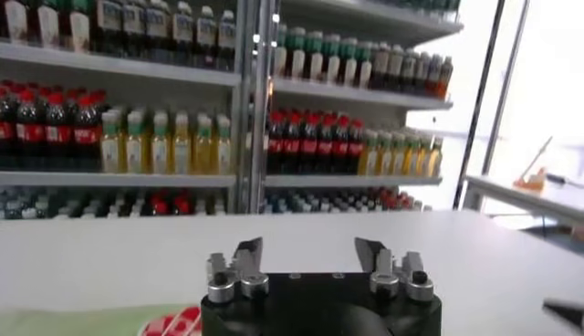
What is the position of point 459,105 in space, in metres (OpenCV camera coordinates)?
(1.220, -0.490, 2.179)

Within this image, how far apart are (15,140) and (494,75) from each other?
8.998 ft

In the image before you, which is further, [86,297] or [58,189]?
[58,189]

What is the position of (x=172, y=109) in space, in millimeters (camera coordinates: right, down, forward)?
(-509, -269, 1271)

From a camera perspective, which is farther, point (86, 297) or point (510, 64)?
point (510, 64)

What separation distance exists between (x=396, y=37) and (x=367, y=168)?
2.263 ft

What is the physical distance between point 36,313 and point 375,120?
5.220 feet

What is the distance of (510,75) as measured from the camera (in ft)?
7.227

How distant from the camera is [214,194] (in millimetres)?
1289

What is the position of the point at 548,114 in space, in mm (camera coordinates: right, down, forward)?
(2160, -489, 2507)

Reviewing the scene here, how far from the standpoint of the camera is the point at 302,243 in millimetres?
501

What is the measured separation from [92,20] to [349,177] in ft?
3.359

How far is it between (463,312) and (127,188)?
3.979ft

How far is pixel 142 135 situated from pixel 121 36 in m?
0.311

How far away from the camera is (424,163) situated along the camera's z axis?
1.386m

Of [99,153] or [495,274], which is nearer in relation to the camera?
[495,274]

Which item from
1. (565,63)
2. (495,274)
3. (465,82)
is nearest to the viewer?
(495,274)

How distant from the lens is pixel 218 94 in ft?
4.425

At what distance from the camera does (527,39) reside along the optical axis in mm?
2210

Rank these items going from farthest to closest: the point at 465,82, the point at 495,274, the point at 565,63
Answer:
the point at 565,63 → the point at 465,82 → the point at 495,274

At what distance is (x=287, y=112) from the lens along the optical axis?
47.72 inches

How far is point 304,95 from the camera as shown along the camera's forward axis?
4.689 ft

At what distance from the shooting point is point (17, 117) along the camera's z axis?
85.7 centimetres
